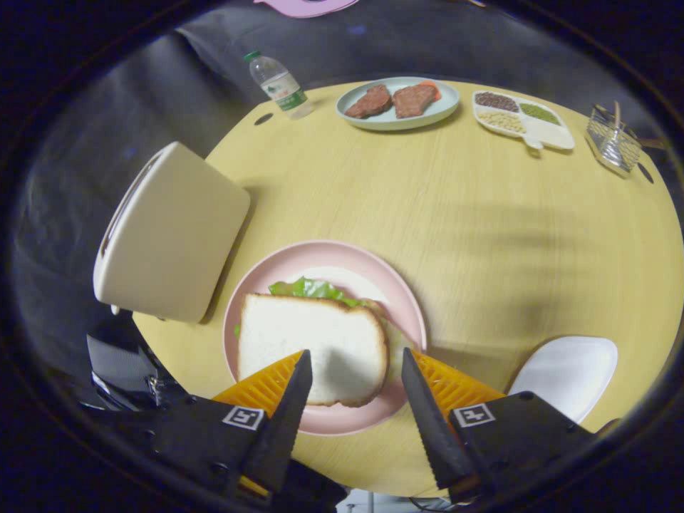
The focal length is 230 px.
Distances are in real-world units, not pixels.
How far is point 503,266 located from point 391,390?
6.34 inches

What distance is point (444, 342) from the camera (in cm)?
17.3

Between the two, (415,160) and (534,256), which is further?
(415,160)

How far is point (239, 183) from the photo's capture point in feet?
1.208

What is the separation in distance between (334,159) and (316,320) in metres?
0.250

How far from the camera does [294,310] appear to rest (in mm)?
191

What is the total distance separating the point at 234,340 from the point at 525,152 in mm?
450

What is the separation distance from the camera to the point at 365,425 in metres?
0.148

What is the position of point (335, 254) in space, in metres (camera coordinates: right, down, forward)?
(-0.007, -0.003, 0.224)

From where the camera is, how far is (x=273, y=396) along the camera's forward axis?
0.280 ft

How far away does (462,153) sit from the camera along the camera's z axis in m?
0.237

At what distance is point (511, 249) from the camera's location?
0.178 meters

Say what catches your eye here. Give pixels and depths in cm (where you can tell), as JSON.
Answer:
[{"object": "toaster", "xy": [174, 231], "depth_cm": 21.6}, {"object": "leafy greens", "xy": [313, 288], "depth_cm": 21.2}, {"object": "round tabletop", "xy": [469, 206], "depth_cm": 20.9}, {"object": "white tray", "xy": [569, 374]}, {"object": "water bottle", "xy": [278, 85]}, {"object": "pink plate", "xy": [327, 258], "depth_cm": 22.9}]

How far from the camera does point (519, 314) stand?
155 mm

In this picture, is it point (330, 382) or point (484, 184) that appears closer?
point (330, 382)

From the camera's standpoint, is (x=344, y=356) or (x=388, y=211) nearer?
(x=344, y=356)

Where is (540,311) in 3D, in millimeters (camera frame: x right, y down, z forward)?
(176, 55, 147)

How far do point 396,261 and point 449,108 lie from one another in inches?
10.41
